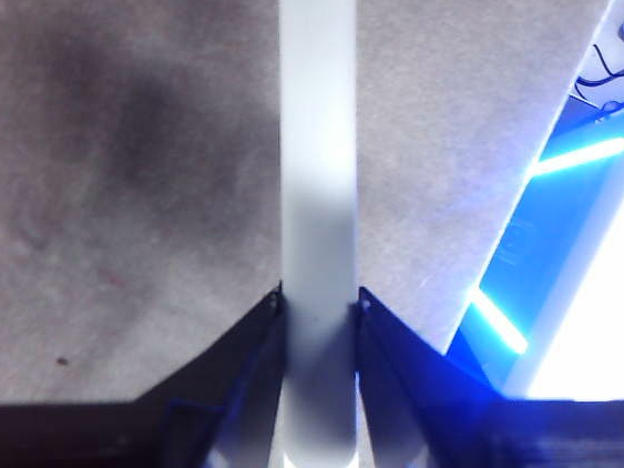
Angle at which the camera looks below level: 85 degrees
